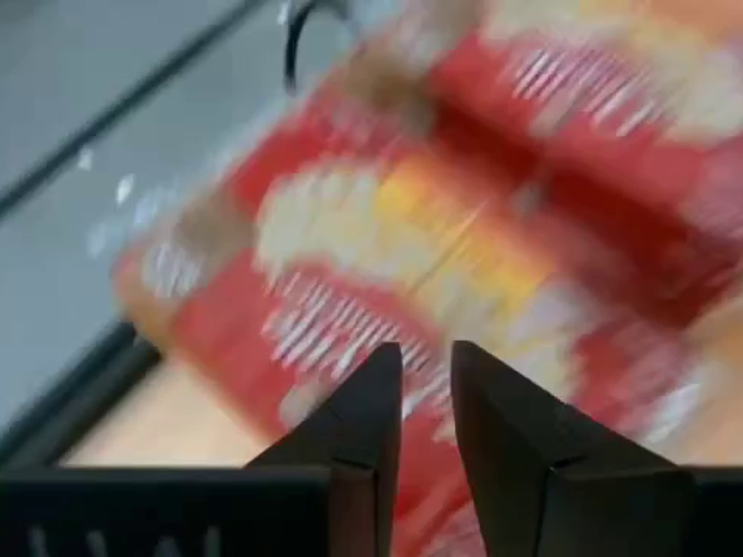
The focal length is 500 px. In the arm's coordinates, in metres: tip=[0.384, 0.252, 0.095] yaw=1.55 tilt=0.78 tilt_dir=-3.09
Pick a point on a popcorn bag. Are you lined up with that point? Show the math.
Popcorn bag: at (378, 245)
Going straight down, the gripper lands at: (430, 403)
Offset right in the picture ≈ -0.015 m
Offset up in the picture ≈ 0.050 m
Picture right, in the arm's axes = (cos(yaw), sin(yaw)) = (cos(1.55), sin(1.55)) = (0.021, 1.000)
Picture up, in the arm's axes = (-sin(yaw), cos(yaw)) = (-1.000, 0.021)
Move = offset right × picture right + offset up × picture up = -0.015 × (0.021, 1.000) + 0.050 × (-1.000, 0.021) = (-0.050, -0.014) m
New position = tip + move = (0.384, 0.252) + (-0.050, -0.014) = (0.334, 0.238) m
Distance to move = √((-0.050)² + (-0.014)²) = 0.052 m
Lined up (within 0.02 m)? 0.052 ≥ 0.02, so no
